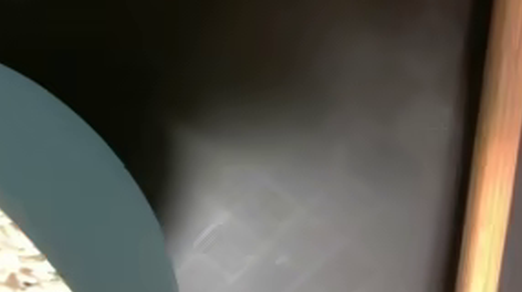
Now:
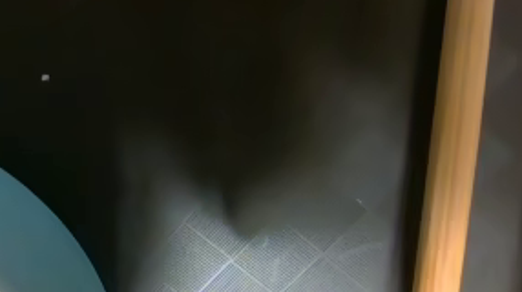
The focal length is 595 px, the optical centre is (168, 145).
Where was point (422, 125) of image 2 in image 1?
[475, 4]
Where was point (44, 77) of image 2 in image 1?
out of view
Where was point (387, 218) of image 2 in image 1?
[442, 96]
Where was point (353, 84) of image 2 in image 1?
out of view
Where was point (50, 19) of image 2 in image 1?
out of view
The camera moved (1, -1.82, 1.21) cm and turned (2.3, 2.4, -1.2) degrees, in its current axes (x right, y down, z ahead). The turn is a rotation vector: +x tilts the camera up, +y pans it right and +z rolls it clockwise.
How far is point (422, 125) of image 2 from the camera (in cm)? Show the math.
Same point in image 1: (475, 4)
Lens distortion: small
With the camera's turn undone = (475, 4) rotated by (-2.3, -2.4, 1.2) degrees = (444, 38)
Parallax in y = 38 - 125 = -87 px
Pixels from centre = 38 - 145 = -107 px
Depth = (focal length · move down - pixels from centre · move ahead) / parallax = (595 · (-1.82) - (-107) · 1.21) / (-87) = (-1082.9 - (-129.47)) / (-87) = -953.43 / (-87) = 11.0 cm
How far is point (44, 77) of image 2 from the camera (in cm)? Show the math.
Same point in image 1: out of view, so can't triangulate
Depth ≈ 10.9 cm
